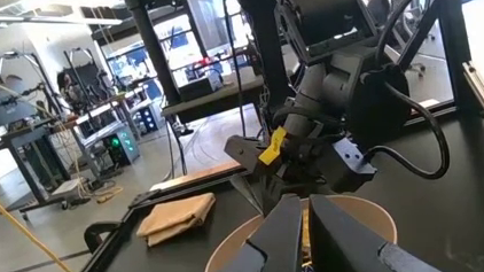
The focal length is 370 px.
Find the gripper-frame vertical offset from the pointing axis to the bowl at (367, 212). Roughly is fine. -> 16 centimetres down
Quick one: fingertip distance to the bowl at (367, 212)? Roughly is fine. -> 34 centimetres
